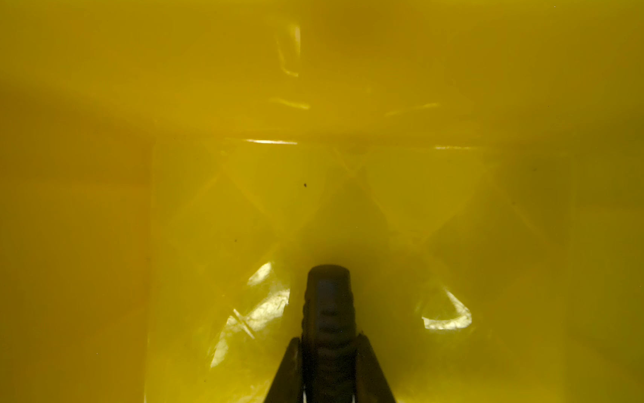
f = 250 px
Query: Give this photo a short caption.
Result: Dark gripper over a yellow bin
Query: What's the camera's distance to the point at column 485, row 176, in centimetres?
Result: 9.0cm
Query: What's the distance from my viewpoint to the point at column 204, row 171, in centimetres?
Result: 9.8cm
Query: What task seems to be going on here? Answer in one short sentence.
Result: A gripper seems to be reaching into a bin, though it isn't clear whether it is picking or placing something.
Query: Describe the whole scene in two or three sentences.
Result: The view looks down into a shiny yellow container with smooth walls and faint diagonal lines across its floor. Bright reflections show on the floor, along with a couple of tiny dark specks. A dark, ridged gripper part comes in from the bottom of the frame, with a pointed dark piece on either side.
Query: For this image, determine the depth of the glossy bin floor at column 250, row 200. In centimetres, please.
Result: 9.8cm
